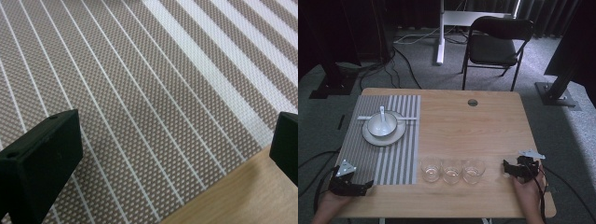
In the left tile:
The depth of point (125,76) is 12.0 centimetres.
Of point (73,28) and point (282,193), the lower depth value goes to point (282,193).
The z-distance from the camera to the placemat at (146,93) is 11.5 centimetres.
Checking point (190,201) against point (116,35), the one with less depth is point (190,201).
